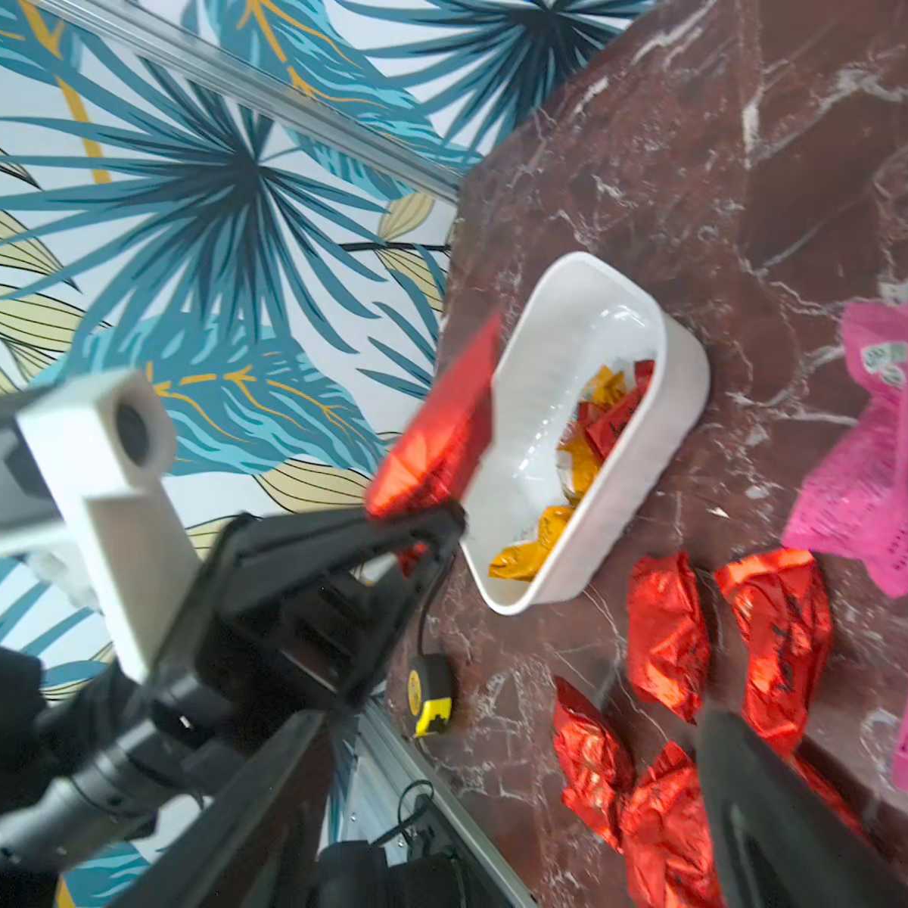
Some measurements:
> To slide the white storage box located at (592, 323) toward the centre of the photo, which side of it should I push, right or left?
right
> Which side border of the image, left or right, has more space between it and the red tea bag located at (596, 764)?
left
